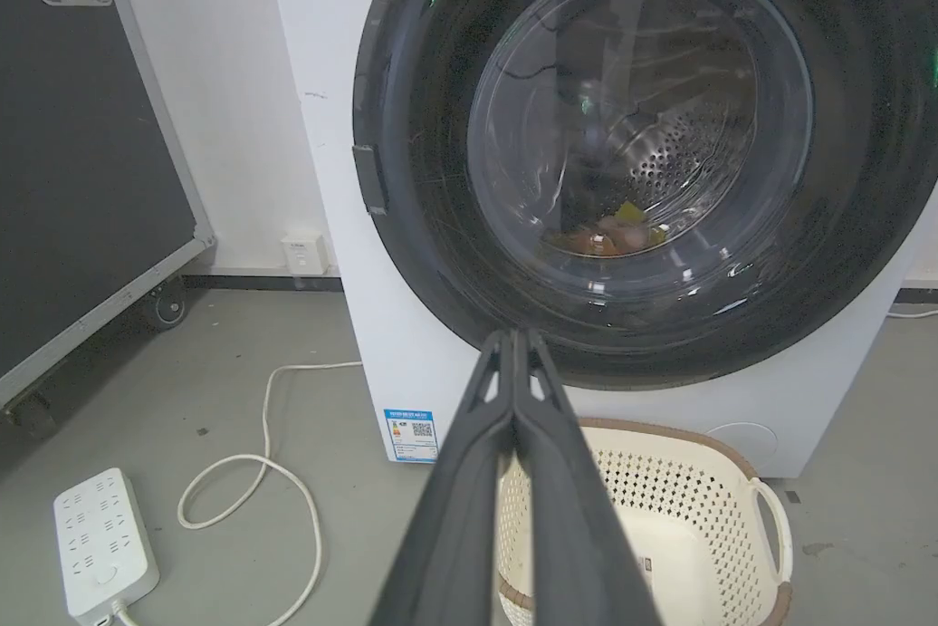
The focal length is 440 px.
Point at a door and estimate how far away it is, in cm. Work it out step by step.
Location: (866, 226)
Edge pixels: (378, 194), (929, 194)
Apparent size = 929 - 378 = 551 px
True size ≈ 47.3 cm
Distance from the camera = focal length * true size / apparent size = 440 * 47.3 / 551 = 37.8 cm
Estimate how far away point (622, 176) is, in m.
0.446
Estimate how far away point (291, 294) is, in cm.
116.2
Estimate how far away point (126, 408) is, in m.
0.832
